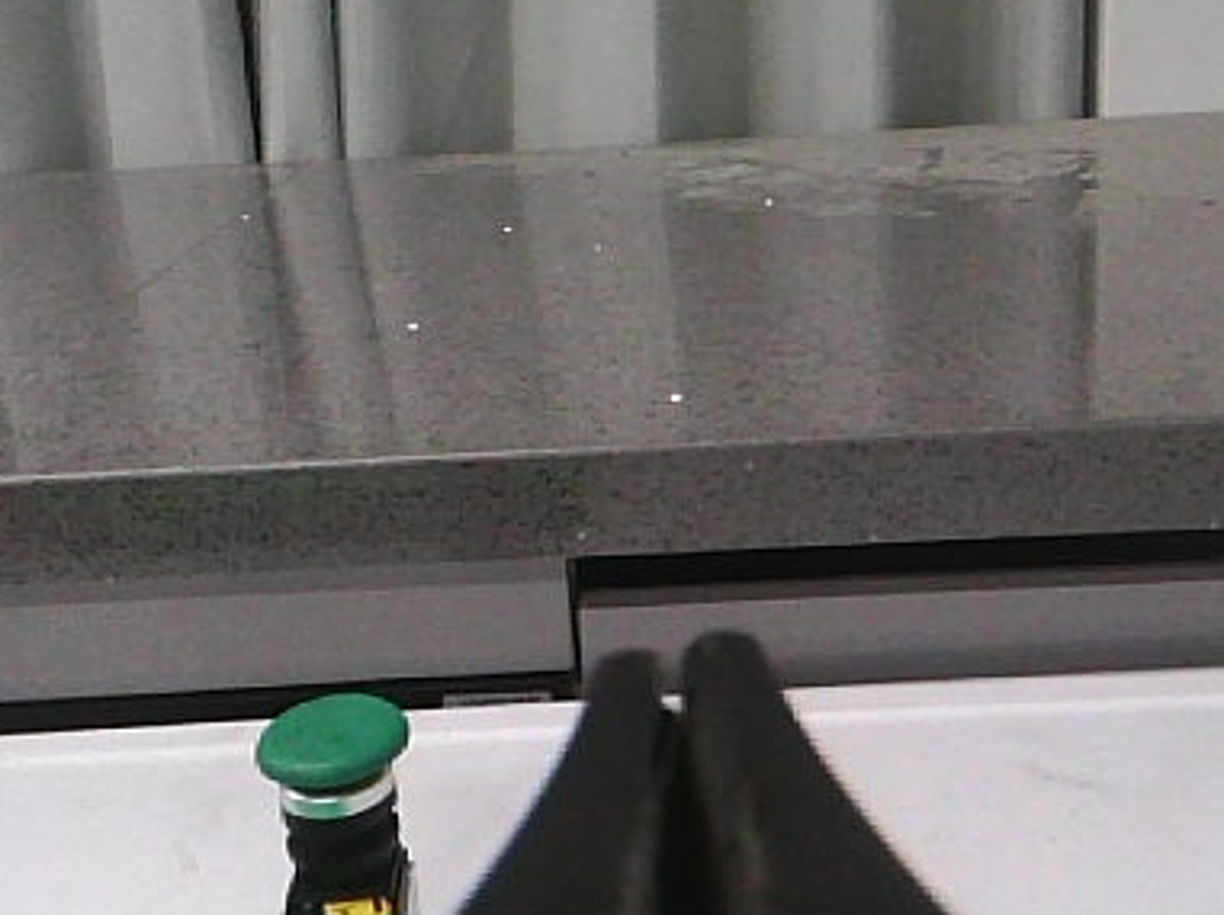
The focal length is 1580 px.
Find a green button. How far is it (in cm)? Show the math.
Location: (326, 746)
Edges: (258, 743), (406, 743)
Size in the image = 406 - 258 = 148 px
True size ~ 3.7 cm
Distance from the camera = focal length * true size / size in the image = 1580 * 3.7 / 148 = 39.5 cm
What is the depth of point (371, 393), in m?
0.606
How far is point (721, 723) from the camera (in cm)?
9.8
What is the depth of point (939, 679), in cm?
57.0
